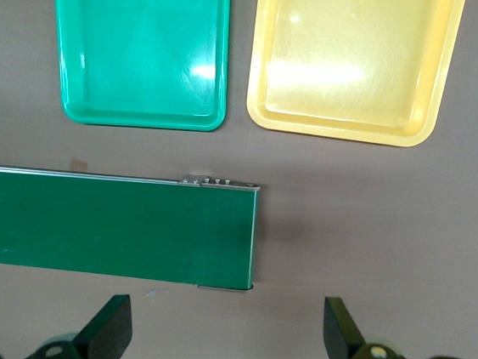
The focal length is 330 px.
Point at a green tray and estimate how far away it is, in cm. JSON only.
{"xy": [143, 42], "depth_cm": 49.0}
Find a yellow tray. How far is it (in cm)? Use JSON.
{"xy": [351, 54], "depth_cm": 46.7}
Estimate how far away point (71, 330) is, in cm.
61.3
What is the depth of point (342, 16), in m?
0.46
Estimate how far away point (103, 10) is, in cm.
48.5
